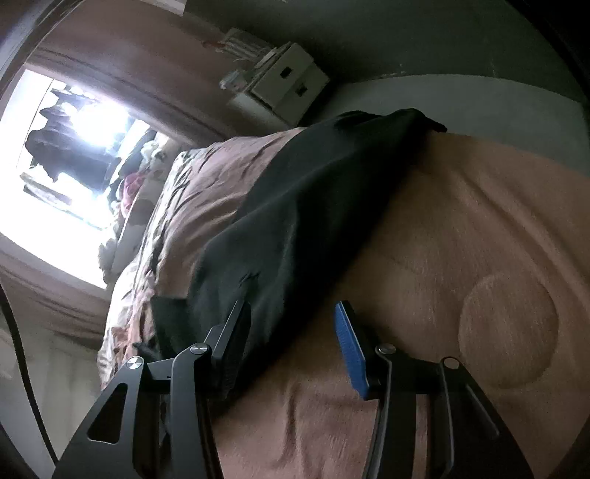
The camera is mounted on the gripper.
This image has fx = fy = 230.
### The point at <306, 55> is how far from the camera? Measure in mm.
951 mm or so.

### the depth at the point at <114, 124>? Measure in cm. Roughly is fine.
Close to 139 cm.

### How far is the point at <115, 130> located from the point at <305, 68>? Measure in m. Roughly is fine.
1.67 m

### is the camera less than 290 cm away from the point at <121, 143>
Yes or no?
yes

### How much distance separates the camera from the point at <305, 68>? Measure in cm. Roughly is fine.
98 cm from the camera.

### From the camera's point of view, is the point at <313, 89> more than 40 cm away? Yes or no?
yes

